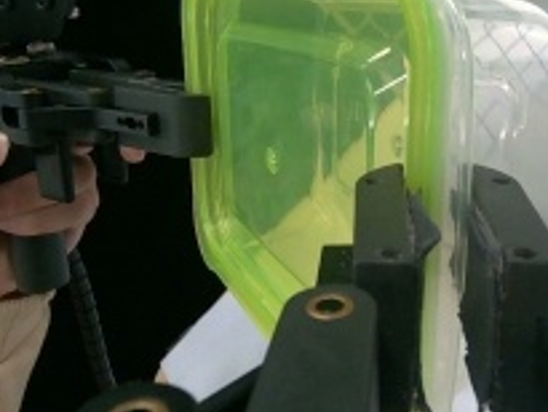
From where the camera is, is the surface at 116,129 the more distant one compared to the surface at 295,341?
yes
How far does the surface at 116,129 sit from the surface at 236,341?
It comes to 35.9 cm.
Estimate the camera's range to the surface at 126,140.
Roughly 23.1 cm from the viewpoint.
How far away does the surface at 4,132 sit from the point where this was shot?
Roughly 23.2 cm from the viewpoint.
Tell me the distance between the camera and the surface at 236,341.
55.2 cm or so.
how far apart the surface at 137,124 and the surface at 295,341
Looks like 17.2 cm.
